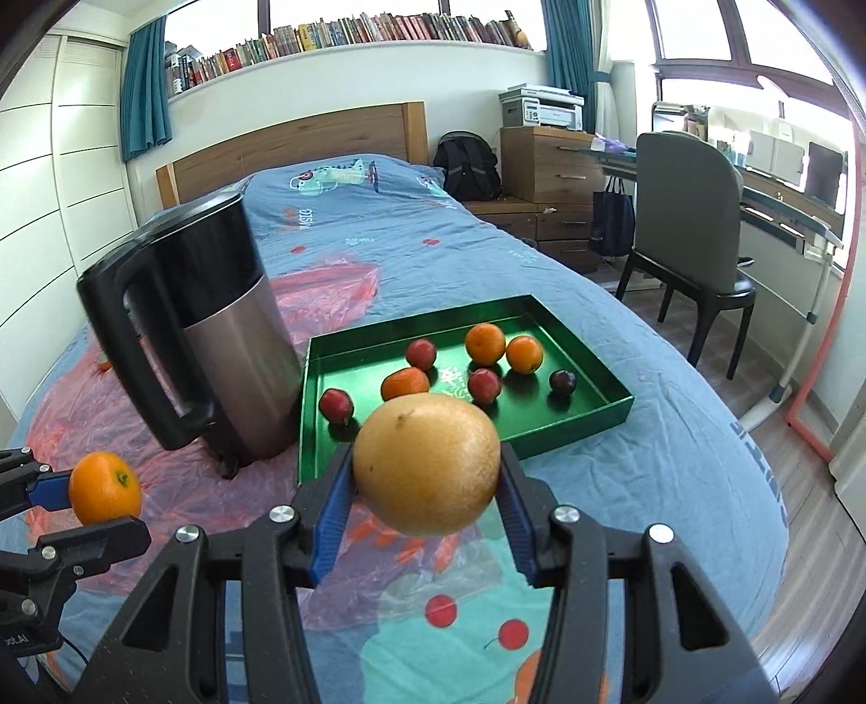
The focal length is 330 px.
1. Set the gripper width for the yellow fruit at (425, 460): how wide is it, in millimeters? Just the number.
46
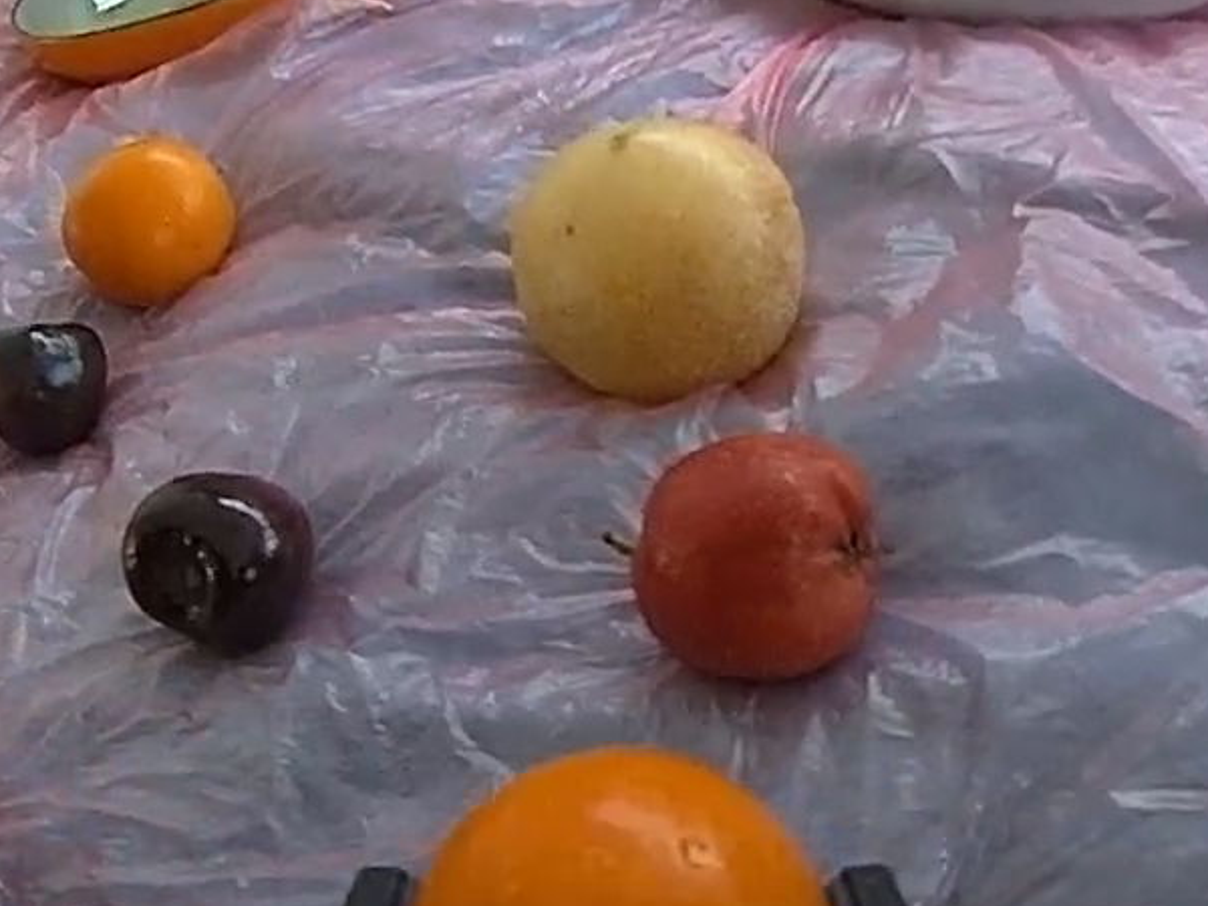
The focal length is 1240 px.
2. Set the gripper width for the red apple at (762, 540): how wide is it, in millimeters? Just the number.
33
